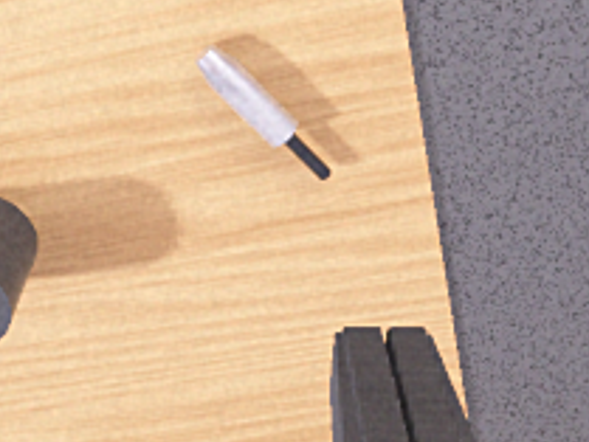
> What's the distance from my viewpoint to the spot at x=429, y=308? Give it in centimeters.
26.9 cm
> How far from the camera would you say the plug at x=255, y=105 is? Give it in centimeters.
21.6 cm
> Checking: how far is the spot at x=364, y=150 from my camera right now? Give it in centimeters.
23.6 cm
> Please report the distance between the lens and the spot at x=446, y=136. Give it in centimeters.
23.7 cm
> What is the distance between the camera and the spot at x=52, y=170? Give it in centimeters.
23.7 cm
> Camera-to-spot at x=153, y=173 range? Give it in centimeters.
23.9 cm
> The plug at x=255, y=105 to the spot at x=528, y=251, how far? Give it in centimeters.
9.8 cm
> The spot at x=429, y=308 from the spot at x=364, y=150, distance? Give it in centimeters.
6.1 cm
